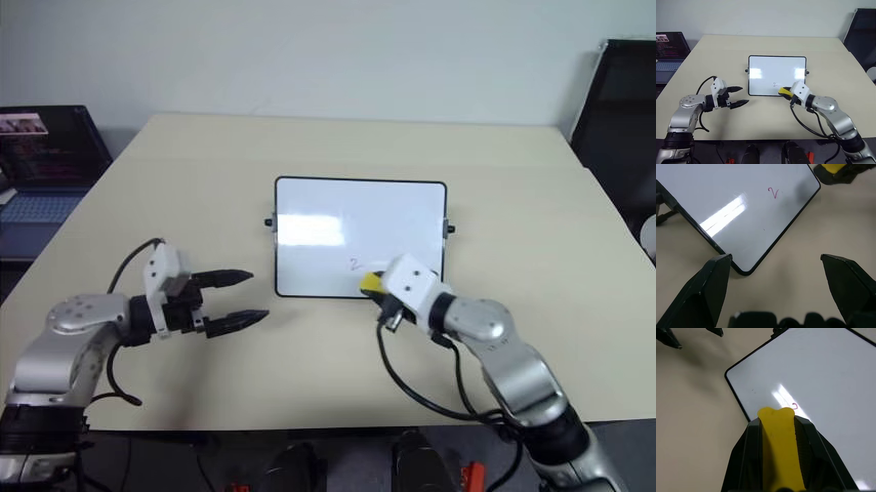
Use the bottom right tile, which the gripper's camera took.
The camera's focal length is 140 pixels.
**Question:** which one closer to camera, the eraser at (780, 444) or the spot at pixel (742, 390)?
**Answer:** The eraser at (780, 444).

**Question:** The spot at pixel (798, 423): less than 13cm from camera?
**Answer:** Yep.

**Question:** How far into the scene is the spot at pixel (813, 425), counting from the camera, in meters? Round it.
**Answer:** 0.08m.

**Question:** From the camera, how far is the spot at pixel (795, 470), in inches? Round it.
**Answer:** 3in.

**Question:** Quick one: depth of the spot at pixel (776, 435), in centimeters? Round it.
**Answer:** 10cm.

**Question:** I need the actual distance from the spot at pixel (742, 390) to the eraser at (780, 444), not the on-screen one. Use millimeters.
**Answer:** 141mm.

